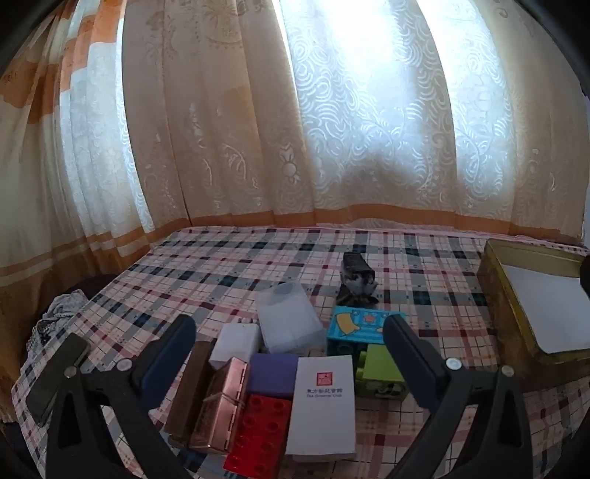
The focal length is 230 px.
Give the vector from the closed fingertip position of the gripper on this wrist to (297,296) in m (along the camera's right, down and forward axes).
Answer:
(0.009, 0.009, 0.090)

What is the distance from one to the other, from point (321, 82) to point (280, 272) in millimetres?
307

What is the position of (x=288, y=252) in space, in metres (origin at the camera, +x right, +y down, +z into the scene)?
(-0.001, 0.001, 0.357)

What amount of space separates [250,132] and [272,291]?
0.30 metres

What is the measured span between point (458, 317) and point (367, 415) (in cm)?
14.5

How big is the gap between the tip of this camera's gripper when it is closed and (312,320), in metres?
0.07

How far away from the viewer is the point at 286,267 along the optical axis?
319 millimetres

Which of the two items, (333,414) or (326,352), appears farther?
(326,352)

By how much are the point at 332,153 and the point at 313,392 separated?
13.57 inches

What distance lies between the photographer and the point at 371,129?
0.34 m

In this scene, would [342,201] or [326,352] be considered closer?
[326,352]

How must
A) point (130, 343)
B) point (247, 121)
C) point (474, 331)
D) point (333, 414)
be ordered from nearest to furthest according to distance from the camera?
point (333, 414)
point (474, 331)
point (130, 343)
point (247, 121)

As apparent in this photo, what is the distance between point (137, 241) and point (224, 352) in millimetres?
594

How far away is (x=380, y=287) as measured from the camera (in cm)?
25.3

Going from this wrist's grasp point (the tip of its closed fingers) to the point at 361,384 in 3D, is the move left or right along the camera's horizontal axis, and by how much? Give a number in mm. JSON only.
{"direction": "right", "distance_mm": 51}

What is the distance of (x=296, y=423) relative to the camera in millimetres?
109

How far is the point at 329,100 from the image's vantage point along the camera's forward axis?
30.0 centimetres

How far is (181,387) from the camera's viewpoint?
137 millimetres

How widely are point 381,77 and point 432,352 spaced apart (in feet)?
1.32

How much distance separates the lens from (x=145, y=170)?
1.447 feet

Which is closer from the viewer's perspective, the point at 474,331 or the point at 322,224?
the point at 474,331

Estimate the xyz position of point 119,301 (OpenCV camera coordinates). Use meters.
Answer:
(-0.276, 0.080, 0.286)

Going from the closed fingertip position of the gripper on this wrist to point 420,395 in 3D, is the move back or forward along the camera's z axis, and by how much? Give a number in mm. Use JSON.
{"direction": "back", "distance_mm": 72}

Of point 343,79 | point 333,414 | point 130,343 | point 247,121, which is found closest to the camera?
point 333,414

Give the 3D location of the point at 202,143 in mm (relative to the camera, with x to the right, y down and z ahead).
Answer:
(-178, -226, 405)

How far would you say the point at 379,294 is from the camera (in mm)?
242

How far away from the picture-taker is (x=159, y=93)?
1.160 ft
